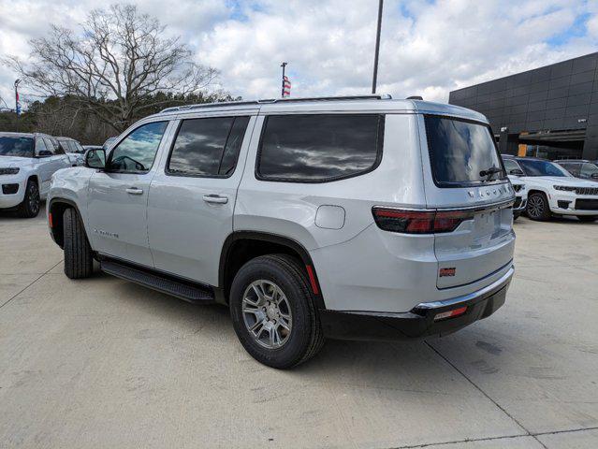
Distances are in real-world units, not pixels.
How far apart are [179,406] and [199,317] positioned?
4.67ft

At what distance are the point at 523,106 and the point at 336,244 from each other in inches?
1814

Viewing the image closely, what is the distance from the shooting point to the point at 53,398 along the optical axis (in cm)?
271

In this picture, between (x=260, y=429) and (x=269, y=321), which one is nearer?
(x=260, y=429)

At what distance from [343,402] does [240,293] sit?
3.40ft

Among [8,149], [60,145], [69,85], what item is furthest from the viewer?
[69,85]

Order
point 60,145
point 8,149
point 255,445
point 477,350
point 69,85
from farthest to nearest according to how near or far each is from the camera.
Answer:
point 69,85
point 60,145
point 8,149
point 477,350
point 255,445

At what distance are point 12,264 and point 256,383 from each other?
4.38 metres

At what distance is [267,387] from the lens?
2.91 meters

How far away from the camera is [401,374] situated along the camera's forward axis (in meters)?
3.17

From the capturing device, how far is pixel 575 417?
2.68 m

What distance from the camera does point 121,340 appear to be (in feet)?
11.6

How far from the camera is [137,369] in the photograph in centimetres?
308

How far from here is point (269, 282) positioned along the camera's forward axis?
9.93 ft

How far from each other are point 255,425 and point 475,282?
1590 millimetres

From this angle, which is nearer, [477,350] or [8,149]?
[477,350]

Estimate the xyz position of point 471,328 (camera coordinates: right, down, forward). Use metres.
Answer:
(1.56, 0.94, 4.01)

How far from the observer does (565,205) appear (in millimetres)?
10664

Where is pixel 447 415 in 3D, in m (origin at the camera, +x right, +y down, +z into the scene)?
(0.89, 1.15, 2.67)

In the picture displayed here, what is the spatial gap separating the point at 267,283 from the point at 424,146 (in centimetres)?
138

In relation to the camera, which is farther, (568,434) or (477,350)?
(477,350)

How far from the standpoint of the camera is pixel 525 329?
4012 millimetres

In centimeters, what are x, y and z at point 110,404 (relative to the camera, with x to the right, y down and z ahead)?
(-113, 108, 267)
